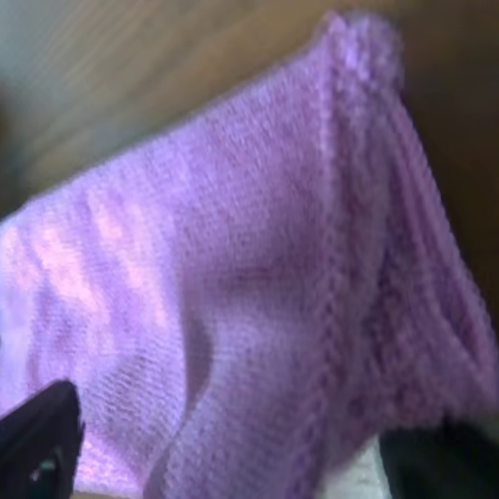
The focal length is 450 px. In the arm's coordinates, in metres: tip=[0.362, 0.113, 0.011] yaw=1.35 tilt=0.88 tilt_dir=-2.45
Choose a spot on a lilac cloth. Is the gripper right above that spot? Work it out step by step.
Lilac cloth: pixel (229, 282)
Where the gripper would land: (289, 392)
Gap right in the image ≈ -0.016 m
Gap up in the image ≈ 0.027 m
Image right, in the arm's axes = (cos(yaw), sin(yaw)) = (cos(1.35), sin(1.35)) = (0.219, 0.976)
Image up, in the arm's axes = (-sin(yaw), cos(yaw)) = (-0.976, 0.219)
Move = gap right * image right + gap up * image up = -0.016 * (0.219, 0.976) + 0.027 * (-0.976, 0.219) = (-0.030, -0.010) m
Goal = tip + move = (0.362, 0.113) + (-0.030, -0.010) = (0.332, 0.103) m
Distance to move = sqrt((-0.030)^2 + (-0.010)^2) = 0.032 m
Lined up (within 0.02 m)? 0.032 >= 0.02, so no
